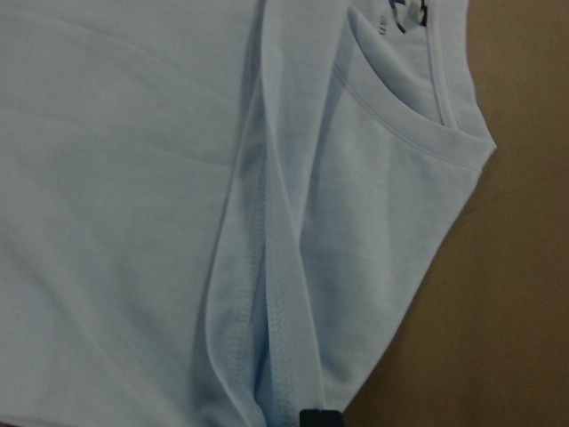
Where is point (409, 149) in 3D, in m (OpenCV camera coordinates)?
(0.066, -0.033, 0.220)

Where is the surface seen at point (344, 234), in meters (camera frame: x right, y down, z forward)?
(0.029, 0.011, 0.205)

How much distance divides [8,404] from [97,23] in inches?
7.60

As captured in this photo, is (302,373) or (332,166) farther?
(332,166)

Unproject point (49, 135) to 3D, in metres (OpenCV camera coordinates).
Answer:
(-0.119, -0.038, 0.206)

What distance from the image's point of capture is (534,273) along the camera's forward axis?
0.210 m

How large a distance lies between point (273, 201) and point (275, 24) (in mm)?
108

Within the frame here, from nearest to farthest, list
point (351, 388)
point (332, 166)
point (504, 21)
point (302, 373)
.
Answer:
1. point (302, 373)
2. point (351, 388)
3. point (332, 166)
4. point (504, 21)

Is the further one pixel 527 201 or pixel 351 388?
pixel 527 201

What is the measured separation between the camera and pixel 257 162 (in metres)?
0.211

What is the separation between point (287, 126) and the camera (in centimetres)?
21.8

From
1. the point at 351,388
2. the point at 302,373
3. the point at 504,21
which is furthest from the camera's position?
the point at 504,21

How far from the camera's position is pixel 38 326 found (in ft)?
0.593

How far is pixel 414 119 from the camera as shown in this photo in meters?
0.225

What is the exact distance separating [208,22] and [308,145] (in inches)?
3.63

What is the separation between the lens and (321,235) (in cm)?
20.4

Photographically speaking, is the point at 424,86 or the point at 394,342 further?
the point at 424,86

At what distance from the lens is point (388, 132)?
0.222m

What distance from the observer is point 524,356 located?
198 mm

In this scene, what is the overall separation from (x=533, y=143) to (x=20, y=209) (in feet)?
0.886

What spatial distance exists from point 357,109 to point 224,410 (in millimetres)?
162

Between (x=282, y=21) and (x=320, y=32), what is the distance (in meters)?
0.023

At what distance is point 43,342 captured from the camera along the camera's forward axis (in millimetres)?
179
